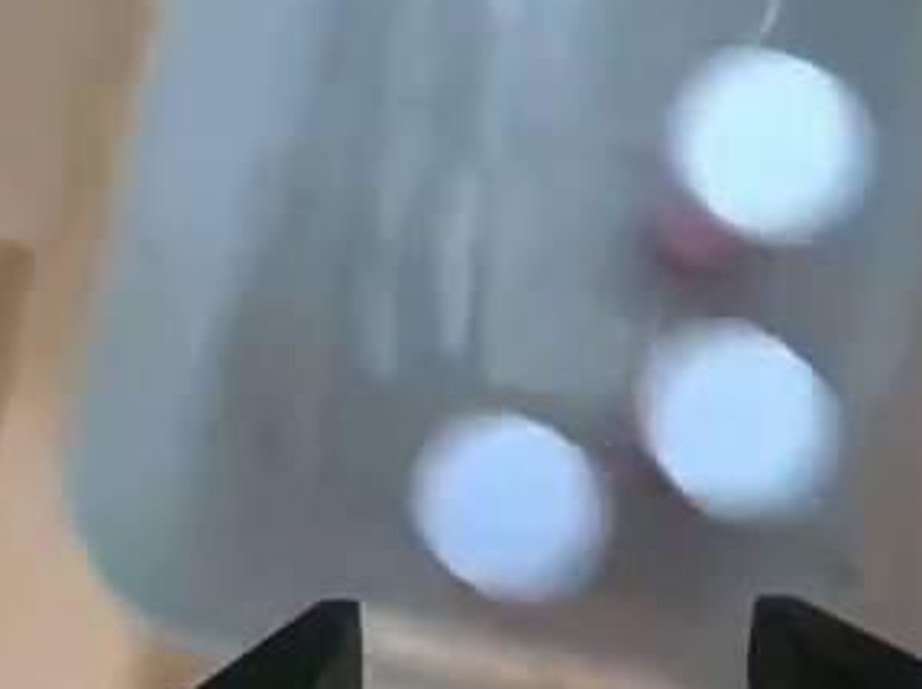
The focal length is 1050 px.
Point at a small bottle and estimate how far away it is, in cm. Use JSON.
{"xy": [768, 131], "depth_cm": 15.1}
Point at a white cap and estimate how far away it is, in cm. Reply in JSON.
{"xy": [509, 496], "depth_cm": 15.6}
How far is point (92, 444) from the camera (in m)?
0.222
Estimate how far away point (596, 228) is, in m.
0.215
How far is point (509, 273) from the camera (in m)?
0.216
